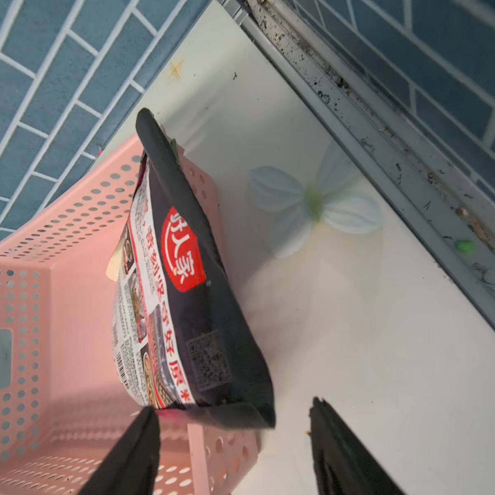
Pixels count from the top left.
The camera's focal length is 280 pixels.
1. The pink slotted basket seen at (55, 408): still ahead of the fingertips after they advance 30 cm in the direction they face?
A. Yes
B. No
B. No
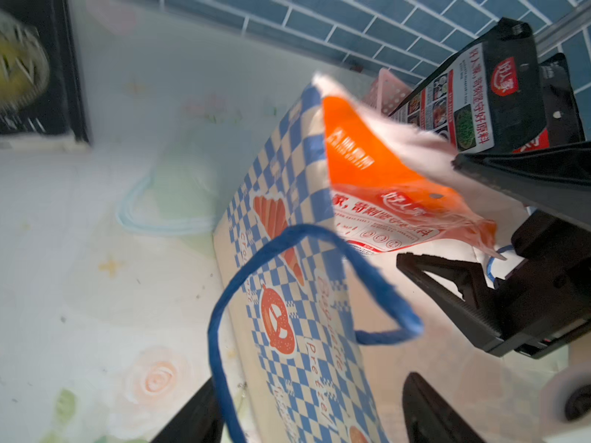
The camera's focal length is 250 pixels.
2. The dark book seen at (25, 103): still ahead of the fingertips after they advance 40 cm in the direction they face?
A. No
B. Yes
A. No
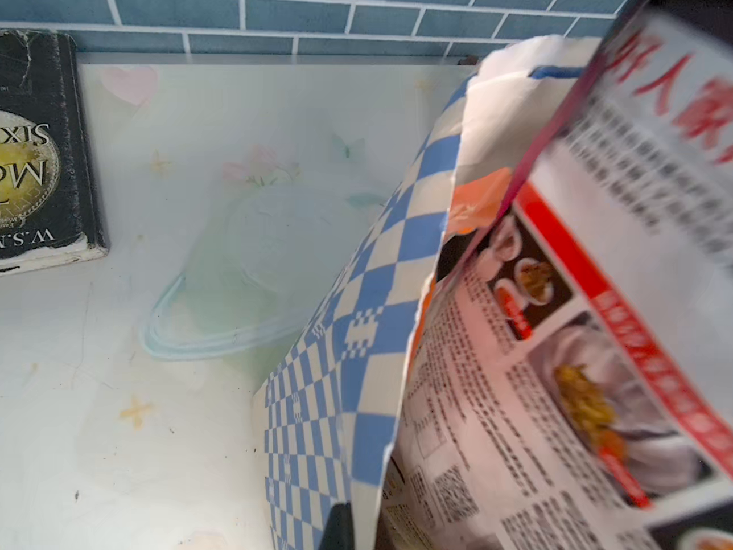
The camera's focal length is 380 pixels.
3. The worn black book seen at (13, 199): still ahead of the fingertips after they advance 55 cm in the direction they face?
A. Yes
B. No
B. No
